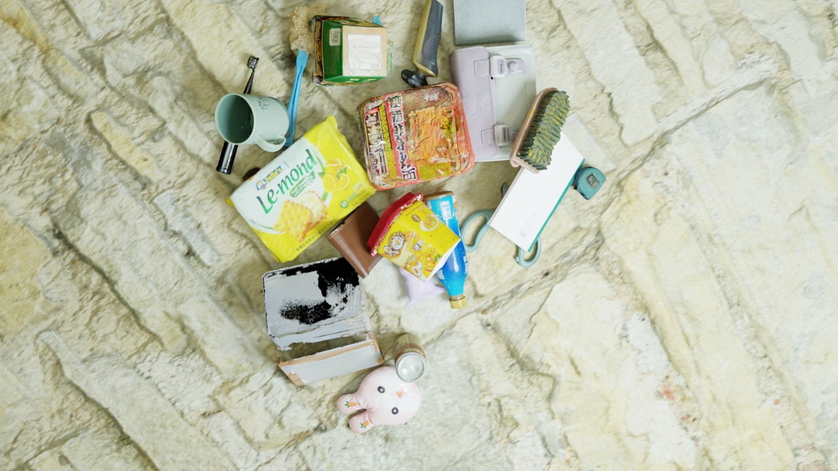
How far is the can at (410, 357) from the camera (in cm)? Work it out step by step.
Opposite edges: (410, 333), (411, 382)
Physical size ≈ 9.1 cm
Size in the image = sqrt((411 - 410)^2 + (382 - 333)^2) = 49 px
Focal length ≈ 600 px
Depth = focal length * physical size / size in the image = 600 * 9.1 / 49 = 111.4 cm
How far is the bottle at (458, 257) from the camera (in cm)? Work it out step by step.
Opposite edges: (440, 191), (459, 308)
Physical size ≈ 22.0 cm
Size in the image = sqrt((459 - 440)^2 + (308 - 191)^2) = 119 px
Depth = focal length * physical size / size in the image = 600 * 22.0 / 119 = 110.9 cm
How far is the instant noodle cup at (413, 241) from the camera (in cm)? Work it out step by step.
Opposite edges: (383, 214), (447, 259)
Physical size ≈ 13.6 cm
Size in the image = sqrt((447 - 383)^2 + (259 - 214)^2) = 78 px
Depth = focal length * physical size / size in the image = 600 * 13.6 / 78 = 104.6 cm
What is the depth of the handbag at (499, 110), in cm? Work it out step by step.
Opposite edges: (493, 45), (493, 161)
Physical size ≈ 20.5 cm
Size in the image = 161 - 45 = 116 px
Depth = focal length * physical size / size in the image = 600 * 20.5 / 116 = 106.0 cm
